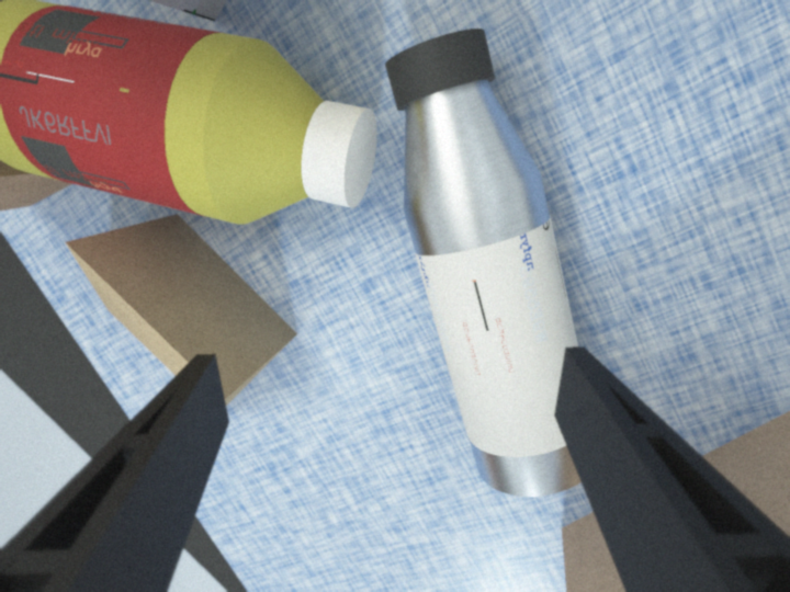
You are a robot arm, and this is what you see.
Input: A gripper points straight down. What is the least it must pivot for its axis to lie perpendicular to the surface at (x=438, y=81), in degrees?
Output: roughly 4 degrees
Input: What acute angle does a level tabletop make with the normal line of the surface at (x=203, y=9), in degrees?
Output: roughly 0 degrees
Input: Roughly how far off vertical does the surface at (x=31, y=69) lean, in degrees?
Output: roughly 71 degrees
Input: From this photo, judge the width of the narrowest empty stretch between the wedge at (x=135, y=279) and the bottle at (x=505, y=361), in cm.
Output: roughly 6.6 cm
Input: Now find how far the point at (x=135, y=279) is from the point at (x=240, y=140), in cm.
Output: roughly 6.6 cm
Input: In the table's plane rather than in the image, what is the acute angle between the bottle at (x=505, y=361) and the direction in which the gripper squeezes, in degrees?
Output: roughly 74 degrees
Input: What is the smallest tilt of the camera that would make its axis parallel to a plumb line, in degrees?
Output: roughly 23 degrees
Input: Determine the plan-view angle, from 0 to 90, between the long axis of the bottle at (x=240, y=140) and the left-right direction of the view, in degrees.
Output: roughly 10 degrees
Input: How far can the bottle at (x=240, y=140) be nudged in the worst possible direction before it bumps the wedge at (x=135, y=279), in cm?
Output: roughly 1.2 cm
